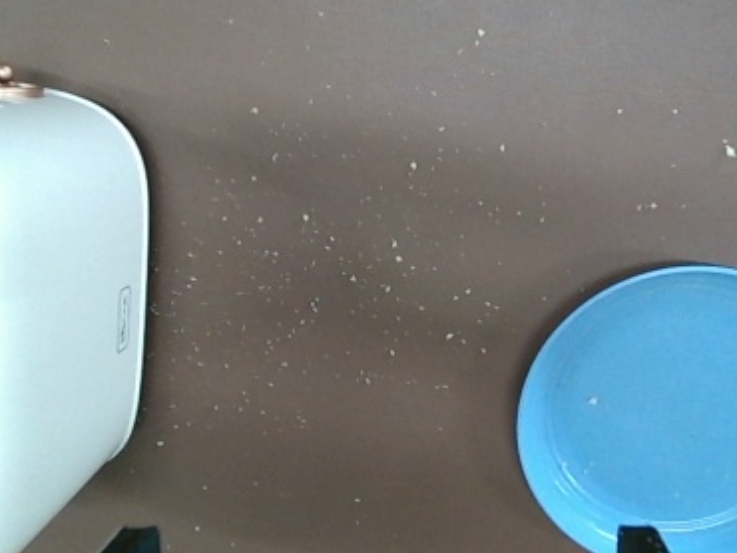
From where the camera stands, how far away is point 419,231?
45.0cm

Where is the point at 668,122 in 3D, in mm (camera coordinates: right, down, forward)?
(167, -86, 415)

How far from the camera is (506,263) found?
0.448m

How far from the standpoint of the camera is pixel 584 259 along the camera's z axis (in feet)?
1.450

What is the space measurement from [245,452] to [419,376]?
12.3cm

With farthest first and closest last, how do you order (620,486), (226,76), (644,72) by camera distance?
(620,486) > (226,76) > (644,72)

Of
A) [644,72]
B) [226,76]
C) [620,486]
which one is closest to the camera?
[644,72]

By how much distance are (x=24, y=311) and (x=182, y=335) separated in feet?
0.503

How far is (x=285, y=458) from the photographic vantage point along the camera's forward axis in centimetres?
50.1

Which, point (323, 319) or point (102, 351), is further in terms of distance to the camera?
point (323, 319)

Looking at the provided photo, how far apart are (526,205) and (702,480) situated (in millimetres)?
204

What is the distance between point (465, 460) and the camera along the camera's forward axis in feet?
1.597

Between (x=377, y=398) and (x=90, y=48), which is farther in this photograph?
(x=377, y=398)

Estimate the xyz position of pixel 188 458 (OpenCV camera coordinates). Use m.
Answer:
(-0.114, 0.116, 0.510)

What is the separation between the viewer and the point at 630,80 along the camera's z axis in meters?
0.411

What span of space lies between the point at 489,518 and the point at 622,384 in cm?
12.4

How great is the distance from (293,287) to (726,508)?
0.300 metres

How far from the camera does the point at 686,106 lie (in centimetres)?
41.1

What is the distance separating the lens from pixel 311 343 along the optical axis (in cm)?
47.7

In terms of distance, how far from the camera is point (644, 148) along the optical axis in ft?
1.378

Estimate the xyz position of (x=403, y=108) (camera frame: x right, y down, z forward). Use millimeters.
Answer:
(20, -95, 431)

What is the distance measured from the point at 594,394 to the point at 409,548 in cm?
16.0

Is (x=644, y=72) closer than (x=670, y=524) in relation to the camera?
Yes
